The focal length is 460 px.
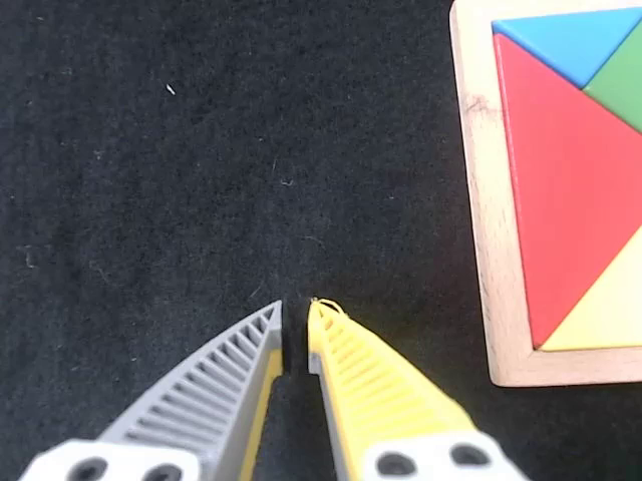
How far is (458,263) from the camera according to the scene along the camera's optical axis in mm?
137

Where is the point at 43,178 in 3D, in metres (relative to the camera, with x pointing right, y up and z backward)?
(-0.088, 0.019, -0.150)

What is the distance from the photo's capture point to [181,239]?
14.5 centimetres

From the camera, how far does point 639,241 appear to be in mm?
130

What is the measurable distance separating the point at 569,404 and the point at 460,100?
95 mm

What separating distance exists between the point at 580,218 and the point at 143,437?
126 mm

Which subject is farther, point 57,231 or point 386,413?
point 57,231

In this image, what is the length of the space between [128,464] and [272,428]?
72mm

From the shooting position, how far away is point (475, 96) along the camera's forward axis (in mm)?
139

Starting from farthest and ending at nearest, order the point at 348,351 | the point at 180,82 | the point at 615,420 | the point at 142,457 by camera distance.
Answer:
the point at 180,82 → the point at 615,420 → the point at 348,351 → the point at 142,457

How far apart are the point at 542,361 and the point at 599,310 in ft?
0.072

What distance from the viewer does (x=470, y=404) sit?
132 millimetres

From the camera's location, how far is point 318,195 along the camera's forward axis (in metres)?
0.143

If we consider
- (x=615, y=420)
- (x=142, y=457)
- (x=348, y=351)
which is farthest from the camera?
(x=615, y=420)

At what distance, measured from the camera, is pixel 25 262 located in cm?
14.7

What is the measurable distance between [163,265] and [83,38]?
8.3cm

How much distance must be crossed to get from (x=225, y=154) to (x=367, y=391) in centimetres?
8.8

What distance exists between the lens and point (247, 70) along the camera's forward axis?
0.150 meters

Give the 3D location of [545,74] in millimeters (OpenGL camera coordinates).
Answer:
(71, 49, -138)

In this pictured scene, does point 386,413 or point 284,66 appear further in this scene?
point 284,66

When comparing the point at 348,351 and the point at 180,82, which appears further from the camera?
the point at 180,82

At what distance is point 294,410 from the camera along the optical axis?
0.136 meters

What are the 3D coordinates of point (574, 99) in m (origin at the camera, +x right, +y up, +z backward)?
(0.079, 0.041, -0.137)
